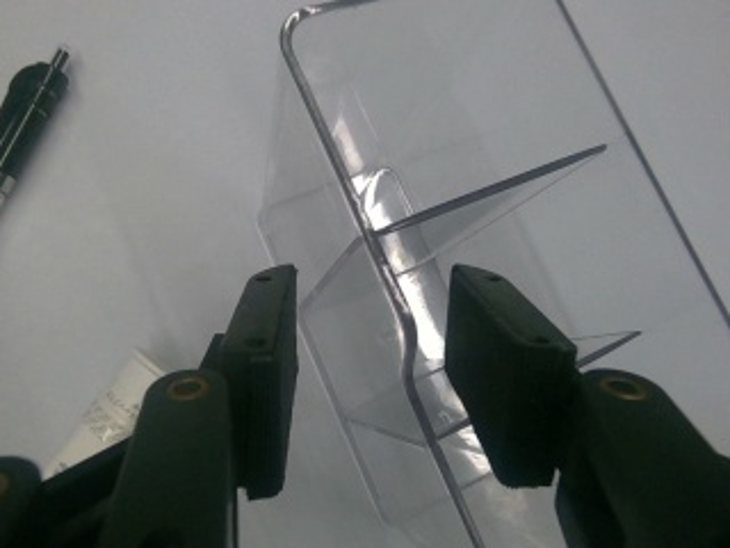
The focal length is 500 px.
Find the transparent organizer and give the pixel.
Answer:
(475, 195)

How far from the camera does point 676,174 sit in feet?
0.811

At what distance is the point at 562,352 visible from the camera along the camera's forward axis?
0.240 ft

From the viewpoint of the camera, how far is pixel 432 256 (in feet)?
0.663

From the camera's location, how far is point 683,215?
243 millimetres

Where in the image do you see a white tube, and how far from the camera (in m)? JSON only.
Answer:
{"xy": [110, 416], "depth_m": 0.136}

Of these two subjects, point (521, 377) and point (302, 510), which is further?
point (302, 510)

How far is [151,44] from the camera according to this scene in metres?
0.188

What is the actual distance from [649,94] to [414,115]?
0.411ft

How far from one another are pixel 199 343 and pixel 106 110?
0.095 m

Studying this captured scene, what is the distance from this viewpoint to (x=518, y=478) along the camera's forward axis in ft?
0.255

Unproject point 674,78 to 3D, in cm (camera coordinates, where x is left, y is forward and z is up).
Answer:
(-15.3, 26.1, 9.7)

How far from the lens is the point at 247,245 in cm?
18.2

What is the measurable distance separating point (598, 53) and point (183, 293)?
0.225 meters

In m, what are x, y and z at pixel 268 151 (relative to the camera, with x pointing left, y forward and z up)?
(0.038, 0.192, 0.048)

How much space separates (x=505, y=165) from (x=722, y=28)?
0.526 ft

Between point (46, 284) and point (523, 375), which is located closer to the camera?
point (523, 375)

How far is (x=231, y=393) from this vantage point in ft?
0.226

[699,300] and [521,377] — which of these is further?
[699,300]
